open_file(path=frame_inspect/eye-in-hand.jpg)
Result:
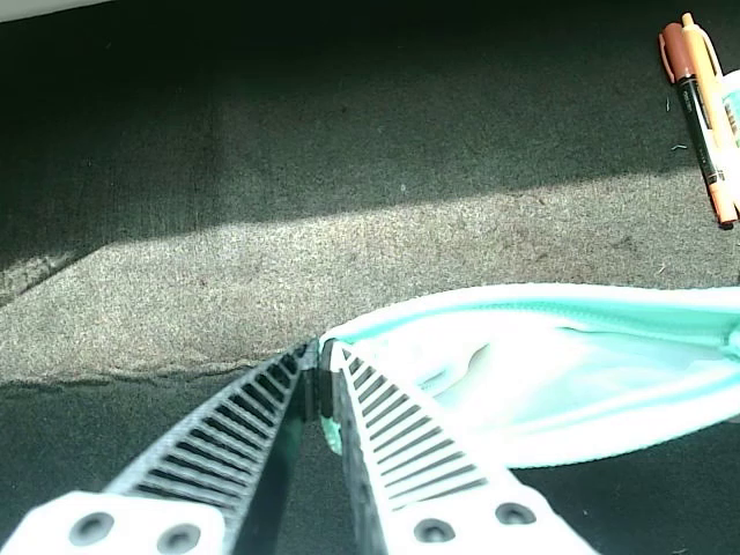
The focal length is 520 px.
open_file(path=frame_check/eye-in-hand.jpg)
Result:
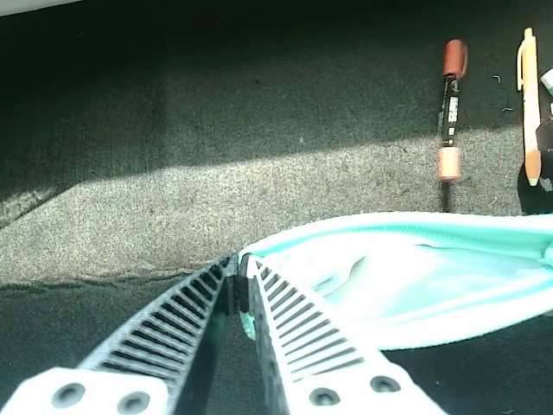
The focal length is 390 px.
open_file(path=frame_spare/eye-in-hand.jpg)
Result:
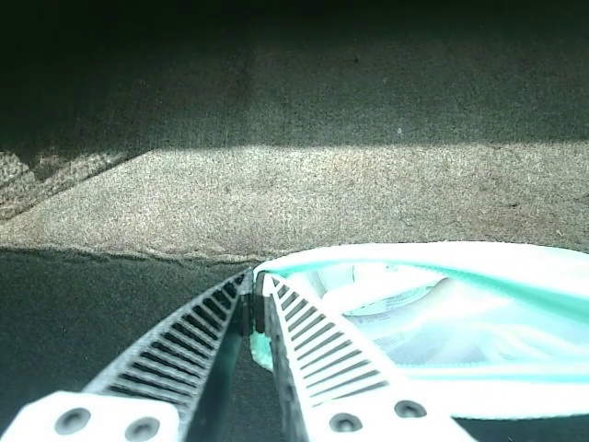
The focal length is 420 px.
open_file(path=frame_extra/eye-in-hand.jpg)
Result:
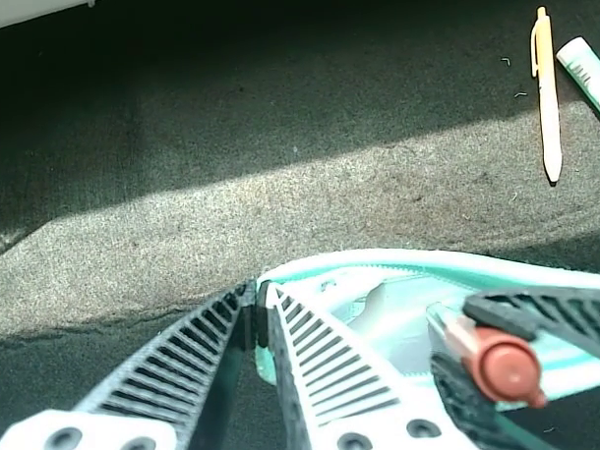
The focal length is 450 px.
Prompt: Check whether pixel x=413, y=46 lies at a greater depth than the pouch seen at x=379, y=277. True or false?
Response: True

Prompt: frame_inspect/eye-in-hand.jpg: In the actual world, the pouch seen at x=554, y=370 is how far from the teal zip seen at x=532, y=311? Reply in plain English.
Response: About 2 centimetres.

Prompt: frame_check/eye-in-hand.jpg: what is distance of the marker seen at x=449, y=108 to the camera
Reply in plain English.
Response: 28 centimetres from the camera.

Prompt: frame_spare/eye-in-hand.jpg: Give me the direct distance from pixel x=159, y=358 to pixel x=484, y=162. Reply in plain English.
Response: Roughly 25 centimetres.

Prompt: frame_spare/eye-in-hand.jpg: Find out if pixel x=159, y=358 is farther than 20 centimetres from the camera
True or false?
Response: False

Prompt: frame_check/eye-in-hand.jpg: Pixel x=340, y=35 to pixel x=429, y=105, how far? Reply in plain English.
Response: It's about 8 centimetres.

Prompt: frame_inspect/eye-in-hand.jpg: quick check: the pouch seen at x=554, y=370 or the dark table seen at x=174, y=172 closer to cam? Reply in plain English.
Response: The pouch.

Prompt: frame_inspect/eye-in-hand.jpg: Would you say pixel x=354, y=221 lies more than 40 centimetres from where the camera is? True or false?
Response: False

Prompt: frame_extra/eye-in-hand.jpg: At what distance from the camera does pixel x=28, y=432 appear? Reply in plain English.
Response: Depth: 7 centimetres.

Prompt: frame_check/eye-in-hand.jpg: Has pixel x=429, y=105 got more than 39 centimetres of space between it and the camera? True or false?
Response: False

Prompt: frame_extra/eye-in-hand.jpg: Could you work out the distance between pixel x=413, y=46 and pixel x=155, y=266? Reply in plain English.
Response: About 22 centimetres, straight-line.

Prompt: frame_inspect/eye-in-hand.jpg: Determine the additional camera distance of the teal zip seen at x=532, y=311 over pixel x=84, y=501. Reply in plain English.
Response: My estimate is 10 centimetres.

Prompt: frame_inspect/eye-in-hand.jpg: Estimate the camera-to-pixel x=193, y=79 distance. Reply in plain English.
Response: Depth: 30 centimetres.

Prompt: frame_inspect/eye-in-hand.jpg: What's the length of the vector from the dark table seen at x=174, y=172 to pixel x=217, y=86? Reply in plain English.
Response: About 5 centimetres, straight-line.

